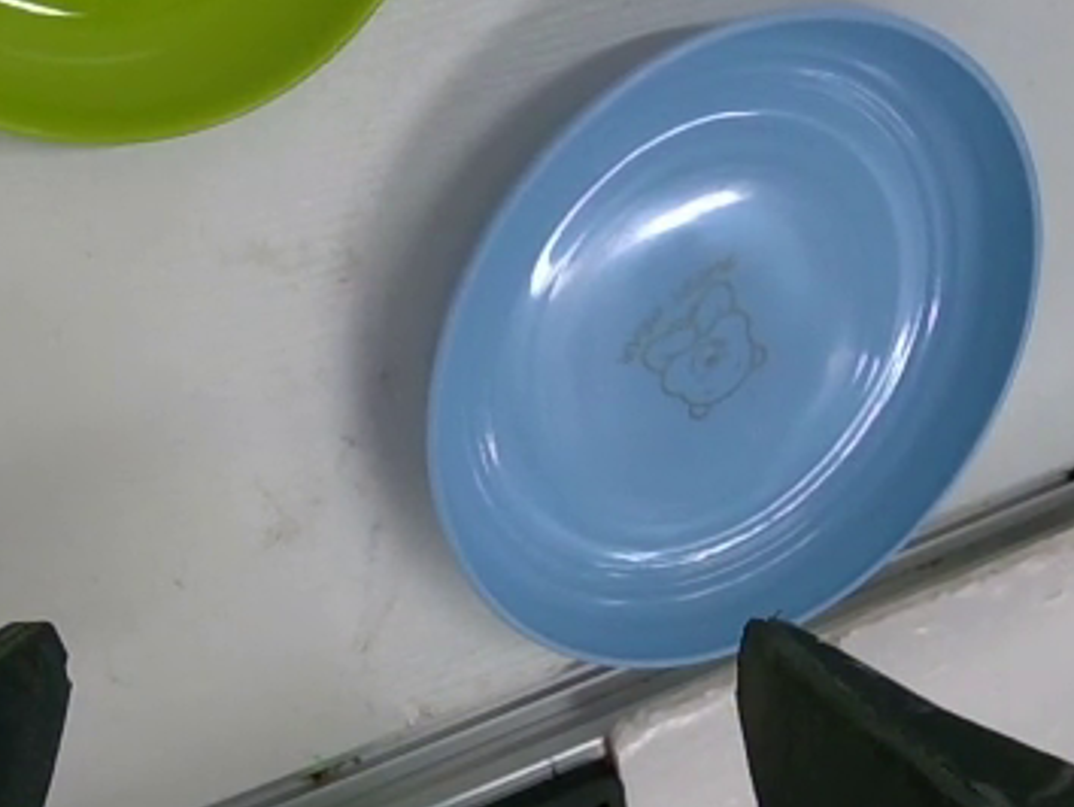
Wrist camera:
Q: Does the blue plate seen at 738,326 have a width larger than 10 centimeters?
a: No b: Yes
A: b
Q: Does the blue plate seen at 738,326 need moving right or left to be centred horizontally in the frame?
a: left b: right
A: a
